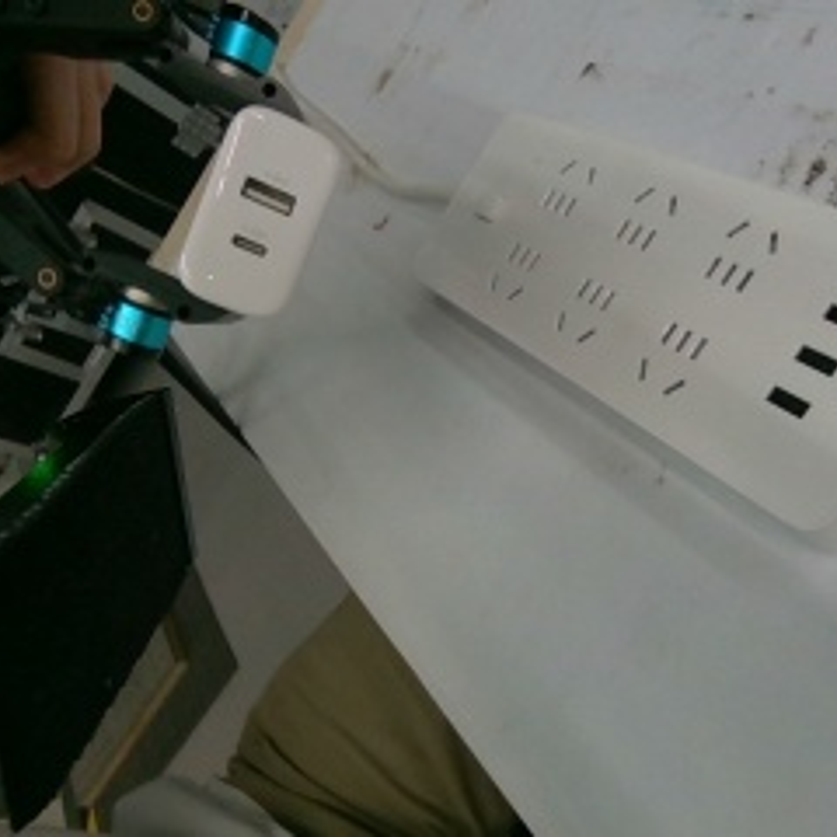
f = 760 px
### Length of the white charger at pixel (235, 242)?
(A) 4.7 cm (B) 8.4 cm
(A)

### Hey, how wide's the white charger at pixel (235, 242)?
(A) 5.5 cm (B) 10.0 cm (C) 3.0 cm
(C)

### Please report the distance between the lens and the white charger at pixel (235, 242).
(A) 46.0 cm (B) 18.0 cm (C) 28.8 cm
(B)

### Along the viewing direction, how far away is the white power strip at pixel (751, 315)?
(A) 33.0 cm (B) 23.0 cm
(B)

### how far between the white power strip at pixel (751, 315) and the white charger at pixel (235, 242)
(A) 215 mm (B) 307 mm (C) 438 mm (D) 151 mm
(D)

